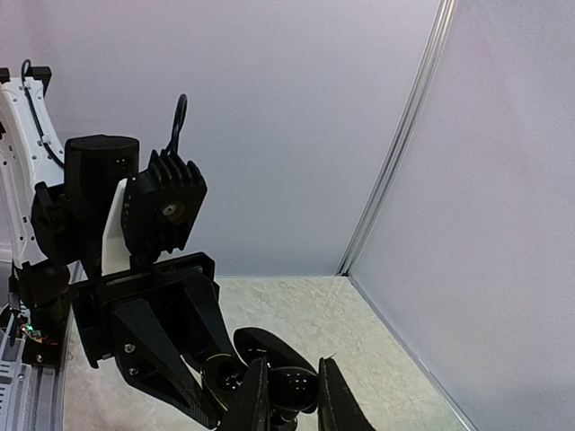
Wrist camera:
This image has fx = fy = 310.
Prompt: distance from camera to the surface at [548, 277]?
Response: From where the picture was taken, the surface at [548, 277] is about 0.414m away.

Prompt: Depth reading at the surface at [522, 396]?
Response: The picture puts the surface at [522, 396] at a depth of 0.402m.

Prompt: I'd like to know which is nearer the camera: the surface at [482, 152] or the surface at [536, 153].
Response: From the camera's viewpoint, the closer of the surface at [482, 152] and the surface at [536, 153] is the surface at [536, 153].

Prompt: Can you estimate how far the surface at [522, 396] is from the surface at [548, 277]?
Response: The straight-line distance between the surface at [548, 277] and the surface at [522, 396] is 0.242m.

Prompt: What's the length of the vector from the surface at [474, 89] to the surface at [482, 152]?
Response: The actual distance between the surface at [474, 89] and the surface at [482, 152] is close to 0.155m.

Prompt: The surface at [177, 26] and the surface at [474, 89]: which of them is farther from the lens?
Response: In terms of distance to the camera, between the surface at [177, 26] and the surface at [474, 89] the larger belongs to the surface at [474, 89].

